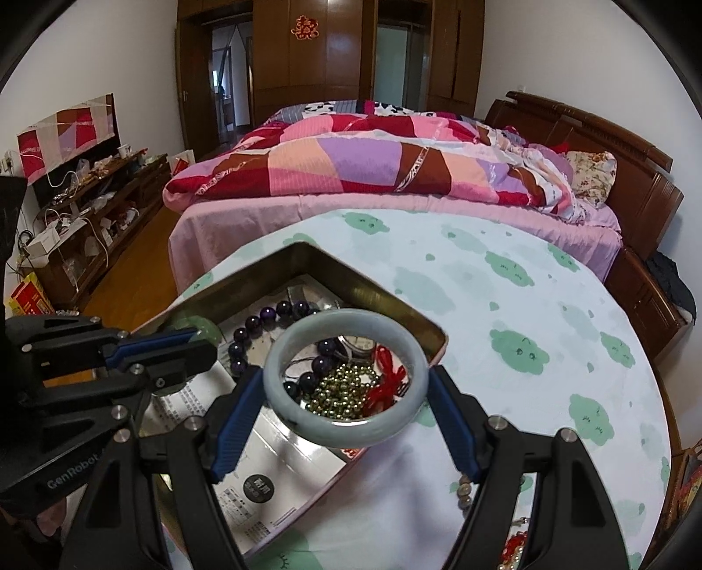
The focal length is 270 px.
depth reading for the round table near (526, 308): 23.5 cm
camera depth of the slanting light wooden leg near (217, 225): Not in frame
viewer distance to the surface at (127, 197): 133.4 cm
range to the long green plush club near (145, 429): Not in this picture
estimated 3D distance, the surface at (293, 489) to the surface at (306, 461): 2.1 cm
